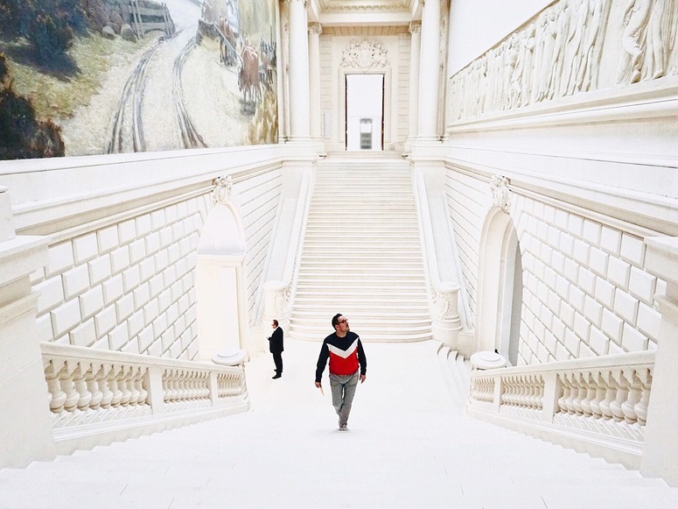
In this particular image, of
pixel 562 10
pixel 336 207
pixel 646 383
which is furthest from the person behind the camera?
pixel 336 207

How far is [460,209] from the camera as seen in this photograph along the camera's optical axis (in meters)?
14.0

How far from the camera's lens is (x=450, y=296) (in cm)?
1207

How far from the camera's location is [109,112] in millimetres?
5660

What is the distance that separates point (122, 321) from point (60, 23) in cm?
331

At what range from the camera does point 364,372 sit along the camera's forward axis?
5.80m

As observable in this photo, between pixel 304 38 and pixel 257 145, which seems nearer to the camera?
pixel 257 145

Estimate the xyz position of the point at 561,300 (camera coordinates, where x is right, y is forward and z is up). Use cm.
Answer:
(299, 671, -62)

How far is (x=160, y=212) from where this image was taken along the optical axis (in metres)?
7.08

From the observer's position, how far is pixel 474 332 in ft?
39.2

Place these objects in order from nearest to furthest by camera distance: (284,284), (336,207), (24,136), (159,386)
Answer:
(24,136) → (159,386) → (284,284) → (336,207)

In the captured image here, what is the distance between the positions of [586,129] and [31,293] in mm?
6077

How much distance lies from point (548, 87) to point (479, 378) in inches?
178

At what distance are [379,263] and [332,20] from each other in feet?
38.4

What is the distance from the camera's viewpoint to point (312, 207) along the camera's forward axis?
54.2 feet

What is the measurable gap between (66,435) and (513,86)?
28.2 ft

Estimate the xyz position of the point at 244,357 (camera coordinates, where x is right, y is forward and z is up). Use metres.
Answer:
(-1.58, 8.31, -1.73)

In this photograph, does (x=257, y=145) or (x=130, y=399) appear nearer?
(x=130, y=399)

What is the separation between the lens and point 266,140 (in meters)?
14.4

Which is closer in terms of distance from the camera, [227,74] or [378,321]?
[227,74]

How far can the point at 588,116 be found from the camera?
5.90 meters

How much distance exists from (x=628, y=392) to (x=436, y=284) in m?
8.82

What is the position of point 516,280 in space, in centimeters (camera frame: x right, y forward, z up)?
(400, 1121, -59)
